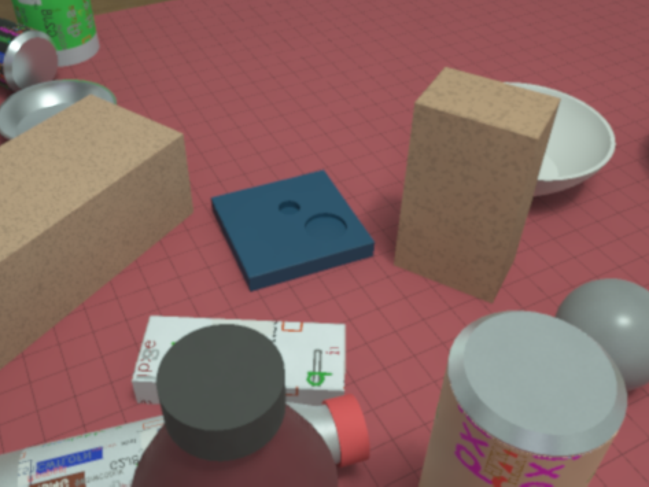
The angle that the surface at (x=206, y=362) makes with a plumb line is 90 degrees.
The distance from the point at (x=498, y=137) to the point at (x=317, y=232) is 14.0 centimetres.
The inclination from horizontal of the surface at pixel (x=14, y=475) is 7 degrees.
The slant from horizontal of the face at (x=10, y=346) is 90 degrees.
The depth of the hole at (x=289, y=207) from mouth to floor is 0.6 centimetres.
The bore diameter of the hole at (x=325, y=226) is 2.7 centimetres.
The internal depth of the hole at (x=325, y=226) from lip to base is 0.4 centimetres.
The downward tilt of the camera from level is 43 degrees.
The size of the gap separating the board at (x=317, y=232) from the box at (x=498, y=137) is 1.4 centimetres.
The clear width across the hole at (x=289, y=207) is 1.4 centimetres.
